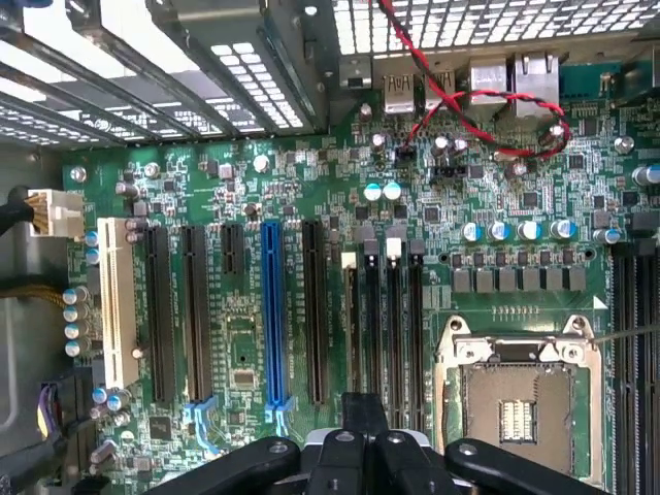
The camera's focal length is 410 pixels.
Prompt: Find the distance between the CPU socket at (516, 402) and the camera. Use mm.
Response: 195mm.

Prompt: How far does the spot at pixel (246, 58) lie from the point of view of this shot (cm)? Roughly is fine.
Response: 12cm.

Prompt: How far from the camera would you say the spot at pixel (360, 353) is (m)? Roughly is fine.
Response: 0.20m.

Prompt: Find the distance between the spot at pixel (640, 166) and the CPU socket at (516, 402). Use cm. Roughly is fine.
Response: 13cm.

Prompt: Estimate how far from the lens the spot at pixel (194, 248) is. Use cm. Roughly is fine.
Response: 20cm.

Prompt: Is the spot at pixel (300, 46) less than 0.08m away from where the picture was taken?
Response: No.

